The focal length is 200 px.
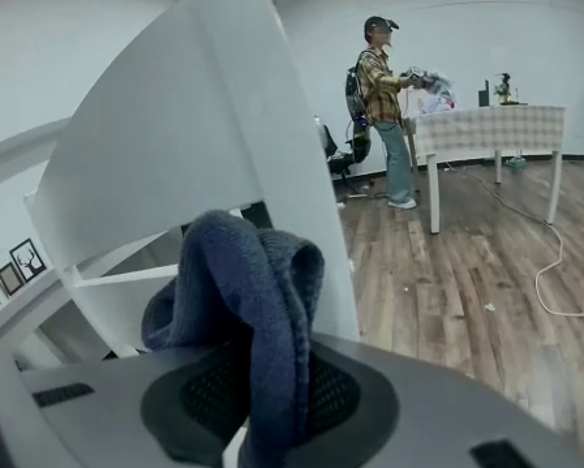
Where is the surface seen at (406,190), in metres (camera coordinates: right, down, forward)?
(0.982, -0.370, 1.563)

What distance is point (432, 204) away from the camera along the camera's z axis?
41.90 inches

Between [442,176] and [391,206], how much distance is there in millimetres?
961

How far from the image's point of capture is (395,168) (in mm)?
1494

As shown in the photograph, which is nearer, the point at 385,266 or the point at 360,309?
the point at 360,309

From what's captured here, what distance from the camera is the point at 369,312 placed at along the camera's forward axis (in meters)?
0.832

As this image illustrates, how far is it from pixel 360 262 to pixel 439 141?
819mm

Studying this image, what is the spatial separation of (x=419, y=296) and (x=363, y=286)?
0.920 feet

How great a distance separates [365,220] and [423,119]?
900 millimetres

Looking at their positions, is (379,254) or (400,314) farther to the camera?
(379,254)

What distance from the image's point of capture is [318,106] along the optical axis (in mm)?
2459

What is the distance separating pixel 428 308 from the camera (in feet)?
2.408

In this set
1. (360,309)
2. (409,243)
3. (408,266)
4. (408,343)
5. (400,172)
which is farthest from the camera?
(400,172)

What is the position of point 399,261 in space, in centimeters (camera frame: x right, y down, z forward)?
(61.6, 15.5, 105.4)

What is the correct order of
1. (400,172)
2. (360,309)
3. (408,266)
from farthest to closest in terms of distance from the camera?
(400,172) → (408,266) → (360,309)

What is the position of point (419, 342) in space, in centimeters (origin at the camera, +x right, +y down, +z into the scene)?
(48.7, 40.7, 62.7)

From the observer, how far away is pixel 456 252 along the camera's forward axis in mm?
947

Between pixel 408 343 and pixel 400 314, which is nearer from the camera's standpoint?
pixel 408 343

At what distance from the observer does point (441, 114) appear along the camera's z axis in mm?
812

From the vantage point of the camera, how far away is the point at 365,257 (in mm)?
1189

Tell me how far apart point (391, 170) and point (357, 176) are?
111.3 cm

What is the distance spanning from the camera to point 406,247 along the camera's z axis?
1.138 m

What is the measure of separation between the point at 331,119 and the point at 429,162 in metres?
1.917
